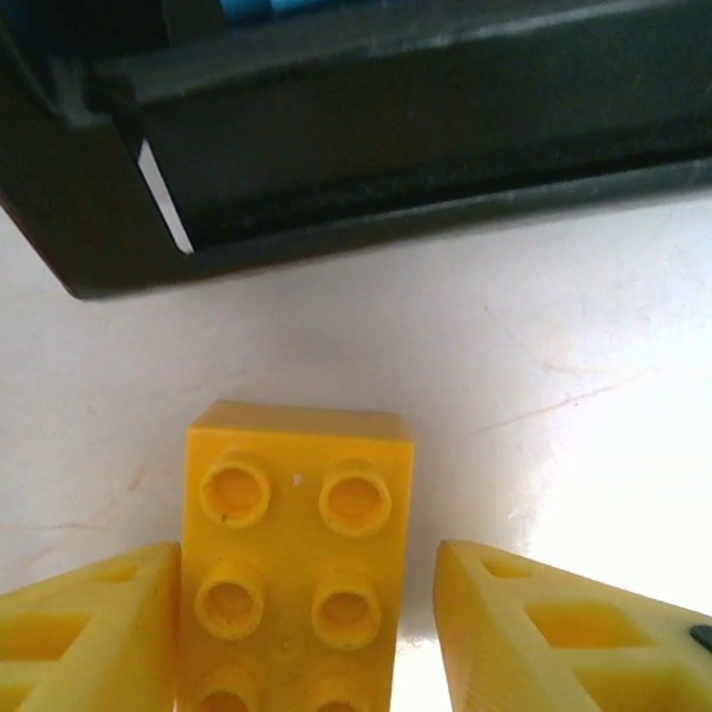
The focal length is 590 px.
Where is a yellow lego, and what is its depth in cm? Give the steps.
Position in the image: (297, 551)
Endpoints: (182, 555), (404, 567)
Span in the image = √((404 - 182)² + (567 - 555)²) = 222 px
Real span ≈ 3.1 cm
Depth = focal length × real span / span in the image = 590 × 3.1 / 222 = 8.2 cm
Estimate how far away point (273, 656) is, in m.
0.08
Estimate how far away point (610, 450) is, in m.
0.10
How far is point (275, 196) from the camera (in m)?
0.06
